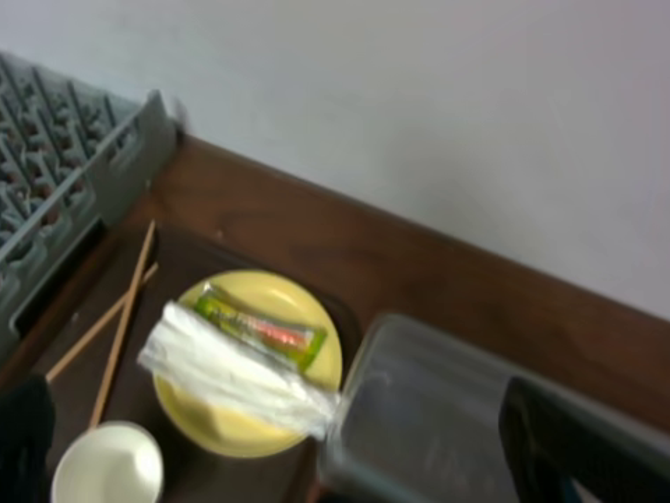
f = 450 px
How far is the yellow plate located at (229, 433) from the end effector fingertips, in metres? A rough figure will do. Format: JSON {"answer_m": 0.36}
the white bowl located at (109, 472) less than 0.75 m from the end effector fingertips
Format: JSON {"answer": true}
